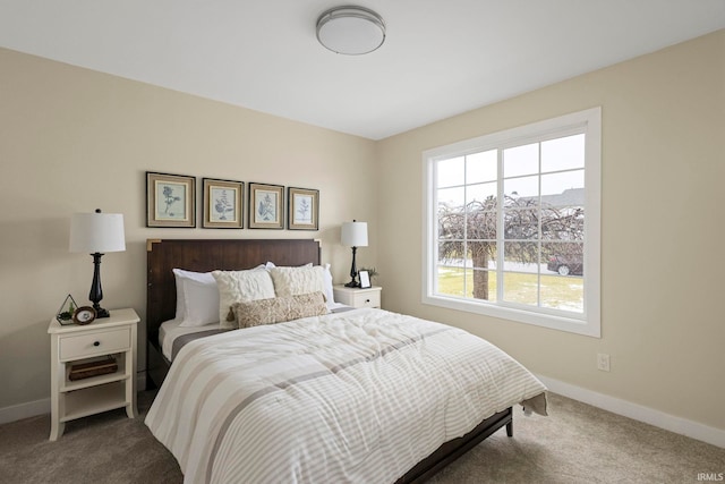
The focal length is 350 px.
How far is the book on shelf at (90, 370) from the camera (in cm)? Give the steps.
Endpoints: (68, 373), (117, 362)
Physical size: about 33.8 cm
Apparent size = sqrt((117 - 68)^2 + (373 - 362)^2) = 50 px
Distance from the camera = focal length * physical size / apparent size = 350 * 33.8 / 50 = 236.6 cm
